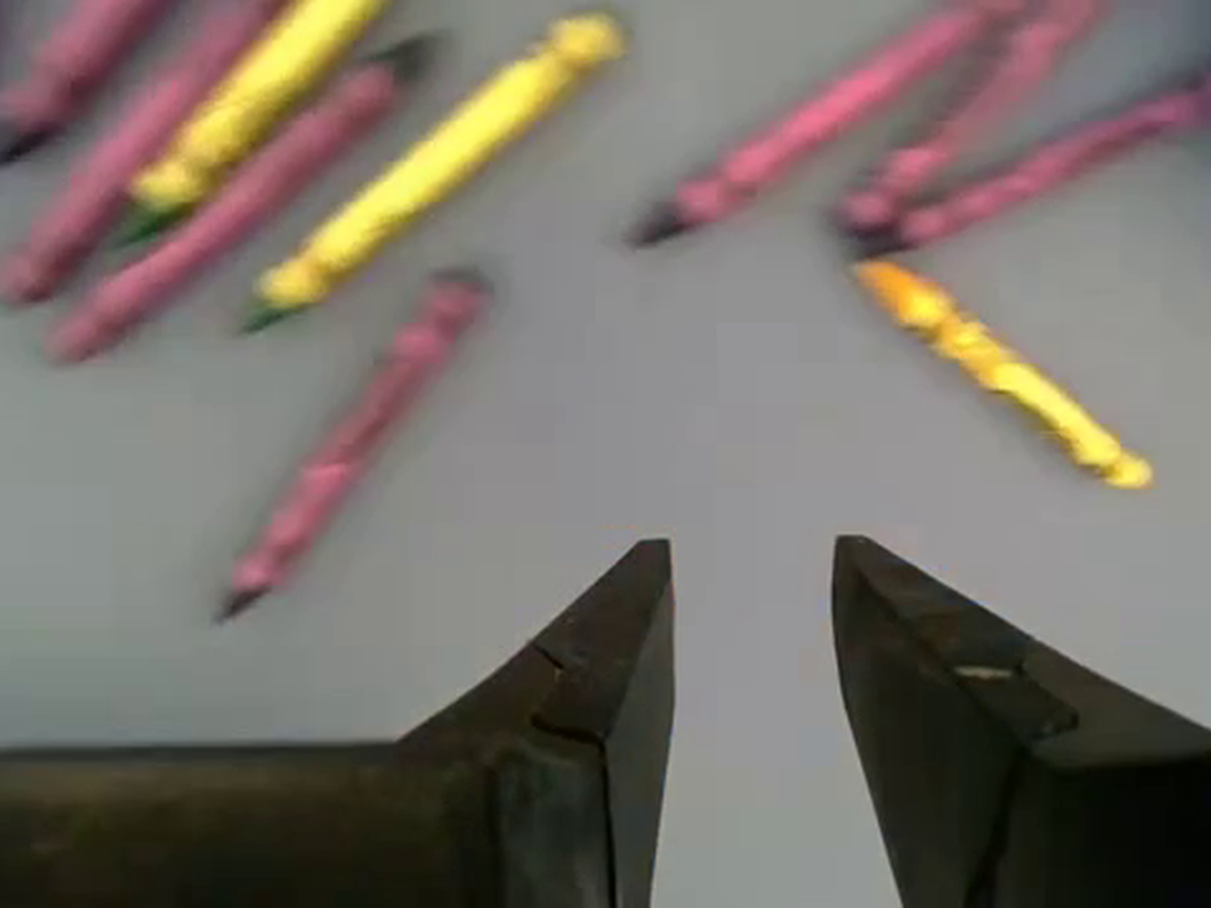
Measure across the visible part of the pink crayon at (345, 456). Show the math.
Physical size ≈ 8.9 cm
Edges: (236, 612), (472, 278)
Size in pixels = √((472 - 236)² + (612 - 278)²) = 409 px
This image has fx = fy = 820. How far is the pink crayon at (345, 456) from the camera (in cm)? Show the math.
Depth = focal length × physical size / size in pixels = 820 × 8.9 / 409 = 17.8 cm
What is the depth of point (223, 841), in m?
0.036
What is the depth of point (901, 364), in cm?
18.9
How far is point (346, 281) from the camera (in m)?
0.163
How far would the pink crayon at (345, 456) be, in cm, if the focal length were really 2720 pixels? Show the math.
Depth = focal length × physical size / size in pixels = 2720 × 8.9 / 409 = 59.2 cm
